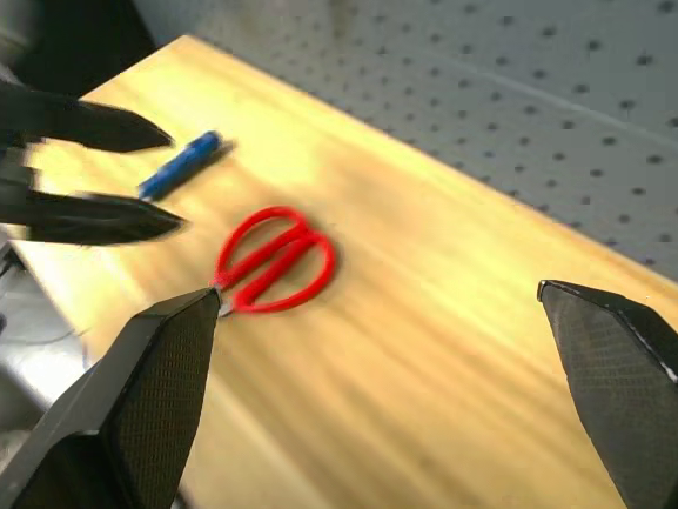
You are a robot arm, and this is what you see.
What's the length of the vector from the spot at x=631, y=99 to the spot at x=397, y=382, in cm? No need to be exact. Answer: 19 cm
How much distance lies between the spot at x=597, y=62 and the spot at x=612, y=296, point to point, in cm? No need to be exact. Answer: 19 cm
how far is it the spot at x=275, y=136 to the spot at x=586, y=42
In cm, please. No need to be exact. Answer: 27 cm
What depth would a depth sensor at the camera report for the spot at x=397, y=382, in cm? No need to be exact. Answer: 27 cm
Which is the far one, the spot at x=183, y=87 or the spot at x=631, y=99? Answer: the spot at x=183, y=87
Distance of the spot at x=597, y=62 from the lens, in cm? No need to be exact. Answer: 23 cm
The spot at x=275, y=136 is further than the spot at x=612, y=296 by how much, in cm? No need to be exact. Answer: 34 cm
